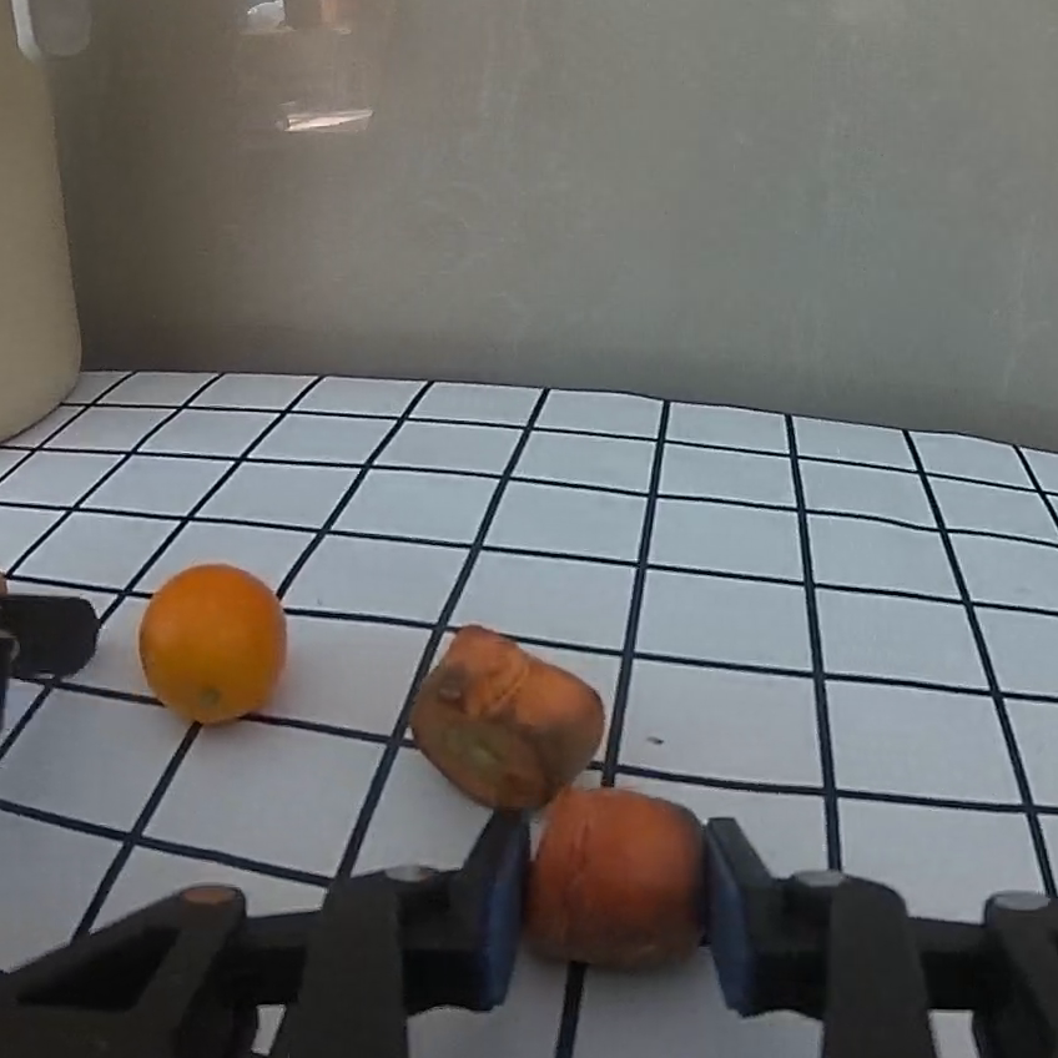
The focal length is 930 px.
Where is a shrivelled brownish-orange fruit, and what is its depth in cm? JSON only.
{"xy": [614, 876], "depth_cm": 12.6}
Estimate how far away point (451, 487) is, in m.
0.288
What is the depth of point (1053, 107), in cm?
28.8
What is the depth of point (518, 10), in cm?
29.4
